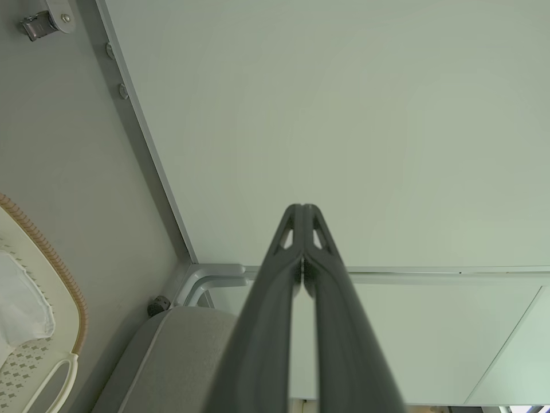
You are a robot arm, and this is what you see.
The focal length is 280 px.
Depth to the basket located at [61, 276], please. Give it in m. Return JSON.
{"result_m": 0.407}
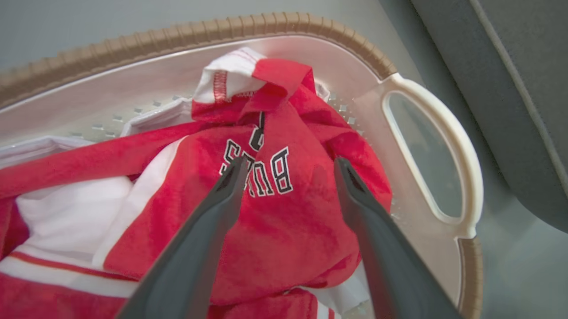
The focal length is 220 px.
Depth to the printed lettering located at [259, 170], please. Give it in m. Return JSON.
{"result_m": 0.126}
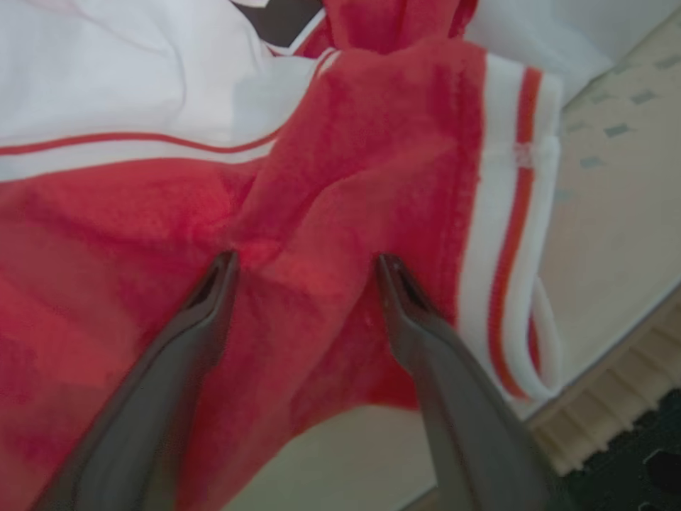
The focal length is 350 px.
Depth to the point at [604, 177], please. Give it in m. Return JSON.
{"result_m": 0.118}
